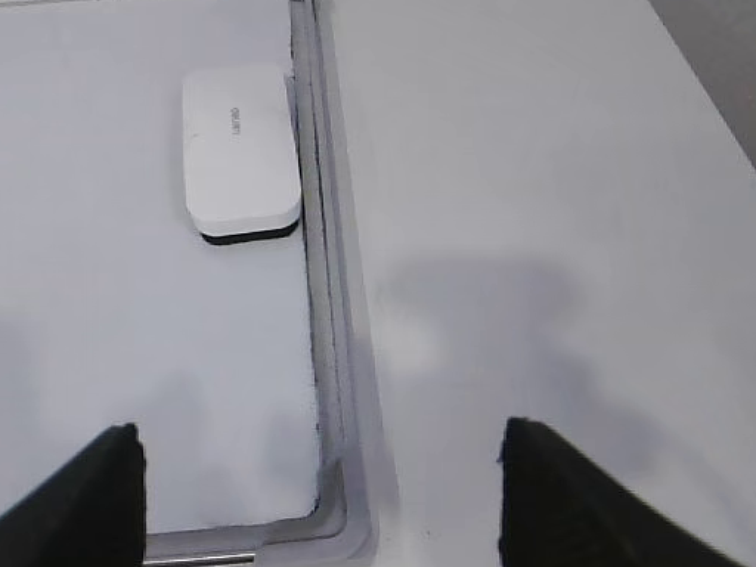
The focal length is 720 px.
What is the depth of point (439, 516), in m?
0.319
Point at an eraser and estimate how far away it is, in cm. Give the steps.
Pixel: (239, 146)
Edge pixels: (183, 159), (296, 149)
Size in pixels = sqrt((296 - 183)**2 + (159 - 149)**2) = 113 px
Actual size ~ 6.2 cm
Depth = focal length * actual size / size in pixels = 720 * 6.2 / 113 = 39.5 cm
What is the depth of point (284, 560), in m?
0.291
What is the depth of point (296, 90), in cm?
48.4
